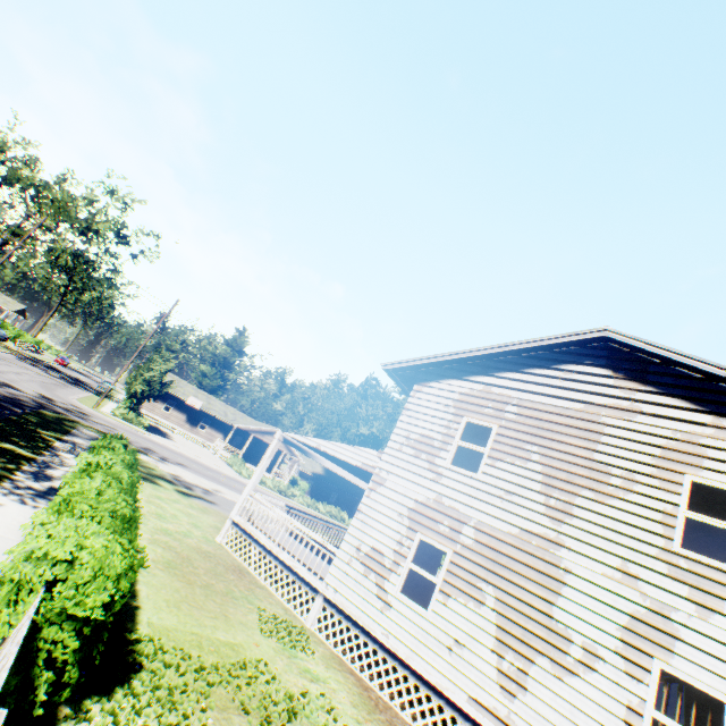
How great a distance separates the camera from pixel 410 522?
32.8 ft

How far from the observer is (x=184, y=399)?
47.7 metres

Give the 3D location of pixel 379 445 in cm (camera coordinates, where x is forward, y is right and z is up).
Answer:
(4766, 216, -1080)

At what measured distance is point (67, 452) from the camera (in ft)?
46.1

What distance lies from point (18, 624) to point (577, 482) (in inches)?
384

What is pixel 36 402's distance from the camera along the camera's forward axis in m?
21.0

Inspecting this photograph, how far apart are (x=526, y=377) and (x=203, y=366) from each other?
6009 centimetres

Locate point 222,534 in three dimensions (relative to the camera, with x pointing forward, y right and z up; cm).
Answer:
(1323, -510, -626)

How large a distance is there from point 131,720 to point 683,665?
8623mm

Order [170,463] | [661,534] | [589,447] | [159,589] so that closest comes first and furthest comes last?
1. [661,534]
2. [159,589]
3. [589,447]
4. [170,463]

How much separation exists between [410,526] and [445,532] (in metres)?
1.00

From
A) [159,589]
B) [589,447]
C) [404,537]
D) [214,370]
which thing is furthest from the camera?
[214,370]

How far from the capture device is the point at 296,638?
8.93 meters

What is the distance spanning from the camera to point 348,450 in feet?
40.6

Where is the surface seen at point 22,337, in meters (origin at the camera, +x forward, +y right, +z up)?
(60.94, -57.22, 4.28)

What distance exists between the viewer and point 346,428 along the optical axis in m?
49.9

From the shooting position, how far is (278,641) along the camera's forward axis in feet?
27.0

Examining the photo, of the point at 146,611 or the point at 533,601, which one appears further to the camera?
the point at 533,601

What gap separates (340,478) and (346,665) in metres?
61.7

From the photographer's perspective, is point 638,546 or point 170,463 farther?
point 170,463

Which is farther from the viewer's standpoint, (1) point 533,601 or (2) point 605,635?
(1) point 533,601

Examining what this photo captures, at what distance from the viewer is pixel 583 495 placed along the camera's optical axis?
8.31 meters

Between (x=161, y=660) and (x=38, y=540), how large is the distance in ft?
10.2
